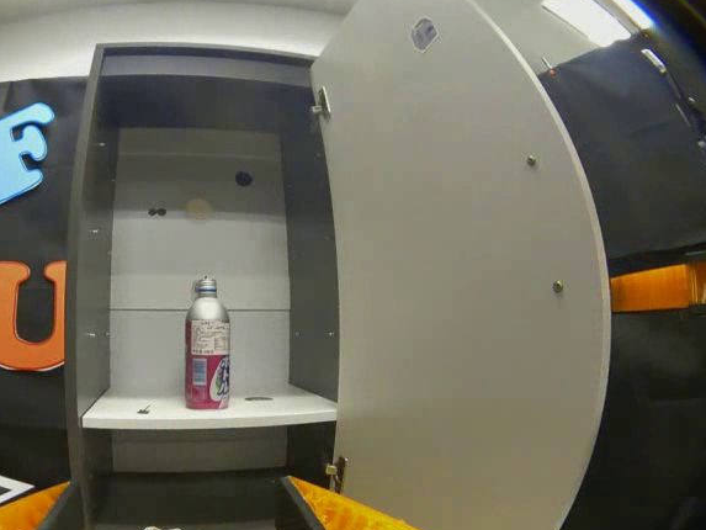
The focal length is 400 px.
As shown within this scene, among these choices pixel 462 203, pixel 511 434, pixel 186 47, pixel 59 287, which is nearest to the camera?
pixel 511 434

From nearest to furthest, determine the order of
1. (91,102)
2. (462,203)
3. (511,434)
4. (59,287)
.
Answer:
(511,434)
(462,203)
(91,102)
(59,287)

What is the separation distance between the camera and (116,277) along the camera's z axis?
608 mm

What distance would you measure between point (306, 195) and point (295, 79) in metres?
0.231

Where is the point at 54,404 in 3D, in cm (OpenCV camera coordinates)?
(-61.1, 33.8, 60.5)

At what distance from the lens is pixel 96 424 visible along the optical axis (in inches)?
13.16

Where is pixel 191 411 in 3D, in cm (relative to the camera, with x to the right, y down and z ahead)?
(-20.1, 21.8, 44.9)

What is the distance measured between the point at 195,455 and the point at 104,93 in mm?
733

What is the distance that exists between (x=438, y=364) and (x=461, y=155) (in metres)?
0.209

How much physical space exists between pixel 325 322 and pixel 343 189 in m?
0.226

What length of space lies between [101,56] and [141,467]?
81.2cm

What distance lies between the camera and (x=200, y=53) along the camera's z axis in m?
0.527

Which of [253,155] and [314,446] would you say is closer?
[314,446]

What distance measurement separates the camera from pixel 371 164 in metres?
0.471

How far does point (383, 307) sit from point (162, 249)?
0.448m

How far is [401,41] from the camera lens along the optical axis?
1.273 feet

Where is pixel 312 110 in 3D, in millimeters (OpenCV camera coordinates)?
(-43, -278, 590)

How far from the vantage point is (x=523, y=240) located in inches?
11.15

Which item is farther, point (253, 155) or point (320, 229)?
point (253, 155)

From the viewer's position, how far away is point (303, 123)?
0.676 meters

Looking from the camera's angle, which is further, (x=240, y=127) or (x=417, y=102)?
(x=240, y=127)

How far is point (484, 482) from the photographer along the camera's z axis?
0.271m

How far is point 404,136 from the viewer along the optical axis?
16.12 inches
